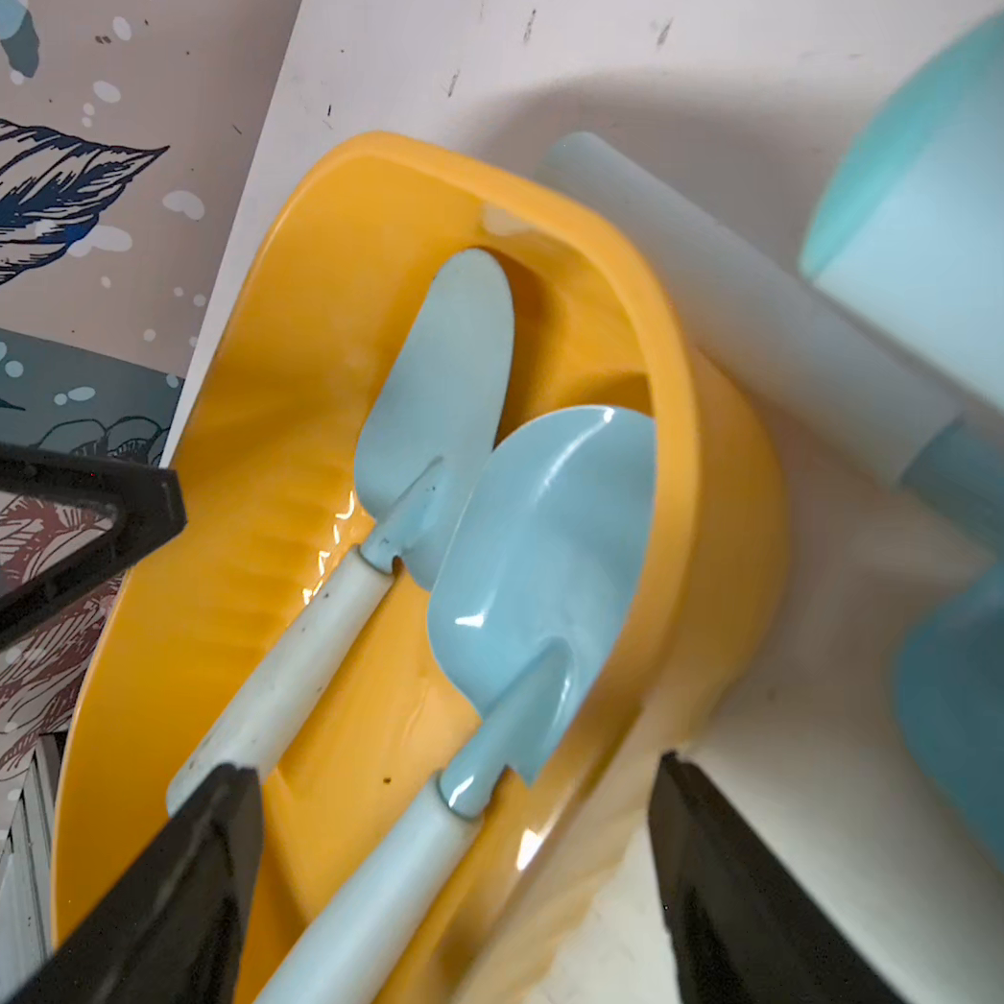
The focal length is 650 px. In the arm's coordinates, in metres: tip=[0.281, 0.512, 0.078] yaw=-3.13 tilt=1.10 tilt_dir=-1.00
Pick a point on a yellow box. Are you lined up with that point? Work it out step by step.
Yellow box: at (396, 202)
Going straight down, the gripper lands at: (672, 771)
Error right in the image ≈ -0.040 m
Error up in the image ≈ 0.135 m
Image right, in the arm's axes = (cos(yaw), sin(yaw)) = (cos(-3.13), sin(-3.13)) = (-1.000, -0.012)
Image up, in the arm's axes = (-sin(yaw), cos(yaw)) = (0.012, -1.000)
Move = error right * image right + error up * image up = -0.040 * (-1.000, -0.012) + 0.135 * (0.012, -1.000) = (0.042, -0.135) m
New position = tip + move = (0.281, 0.512) + (0.042, -0.135) = (0.323, 0.377) m
Distance to move = sqrt(0.042^2 + (-0.135)^2) = 0.141 m
Lined up (within 0.02 m)? 0.141 >= 0.02, so no
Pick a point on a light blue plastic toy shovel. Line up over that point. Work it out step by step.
Light blue plastic toy shovel: at (543, 565)
Going straight down, the gripper lands at: (672, 771)
Error right in the image ≈ -0.017 m
Error up in the image ≈ 0.040 m
Image right, in the arm's axes = (cos(yaw), sin(yaw)) = (cos(-3.13), sin(-3.13)) = (-1.000, -0.012)
Image up, in the arm's axes = (-sin(yaw), cos(yaw)) = (0.012, -1.000)
Move = error right * image right + error up * image up = -0.017 * (-1.000, -0.012) + 0.040 * (0.012, -1.000) = (0.017, -0.040) m
New position = tip + move = (0.281, 0.512) + (0.017, -0.040) = (0.298, 0.472) m
Distance to move = sqrt(0.017^2 + (-0.040)^2) = 0.043 m
Lined up already (within 0.02 m)? 0.043 >= 0.02, so no
